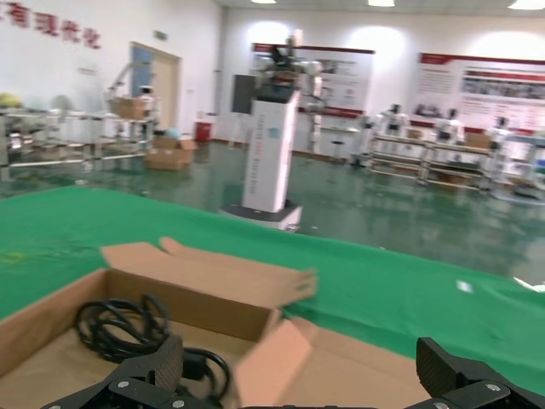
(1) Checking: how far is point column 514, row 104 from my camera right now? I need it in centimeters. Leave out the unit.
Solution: 555.1
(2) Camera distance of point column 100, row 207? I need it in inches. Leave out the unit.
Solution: 32.8
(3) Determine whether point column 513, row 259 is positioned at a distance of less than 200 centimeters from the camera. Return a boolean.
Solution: false
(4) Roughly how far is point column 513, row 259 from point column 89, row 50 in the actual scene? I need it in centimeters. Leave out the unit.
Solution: 586.0
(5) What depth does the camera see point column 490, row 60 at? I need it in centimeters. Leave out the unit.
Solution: 553.5
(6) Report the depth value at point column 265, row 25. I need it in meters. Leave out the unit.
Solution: 6.549
